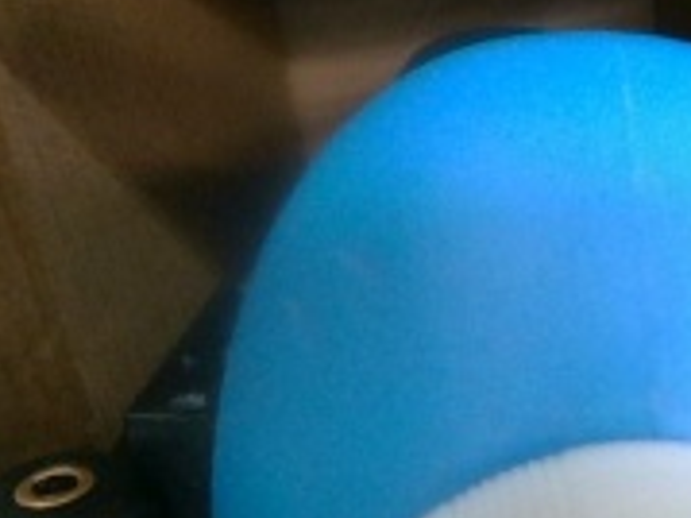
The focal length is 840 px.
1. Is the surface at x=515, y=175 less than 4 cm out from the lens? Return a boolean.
False
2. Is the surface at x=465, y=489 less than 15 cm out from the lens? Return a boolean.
True
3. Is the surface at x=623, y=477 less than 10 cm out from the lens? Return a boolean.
True
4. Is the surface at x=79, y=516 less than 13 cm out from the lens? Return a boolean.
True
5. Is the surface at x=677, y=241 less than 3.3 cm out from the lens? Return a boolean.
False
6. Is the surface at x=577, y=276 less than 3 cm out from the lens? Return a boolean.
False
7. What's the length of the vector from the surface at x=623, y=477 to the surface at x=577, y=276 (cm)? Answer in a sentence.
The surface at x=577, y=276 lies at a distance from the surface at x=623, y=477 of about 1.7 cm.
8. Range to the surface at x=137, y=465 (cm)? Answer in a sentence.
The distance between the lens and the surface at x=137, y=465 is 8.8 cm.
